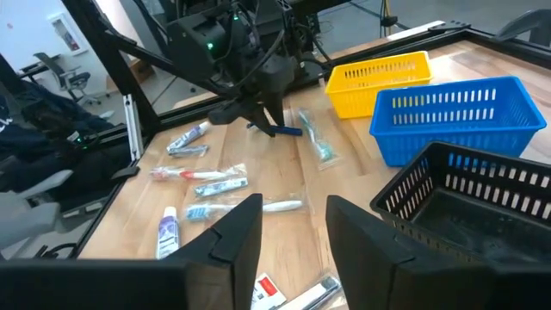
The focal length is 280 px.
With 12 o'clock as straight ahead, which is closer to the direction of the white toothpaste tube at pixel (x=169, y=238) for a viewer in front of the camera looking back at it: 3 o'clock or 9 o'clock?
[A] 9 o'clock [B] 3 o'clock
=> [B] 3 o'clock
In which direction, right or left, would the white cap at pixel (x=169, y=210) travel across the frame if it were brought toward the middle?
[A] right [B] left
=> [A] right
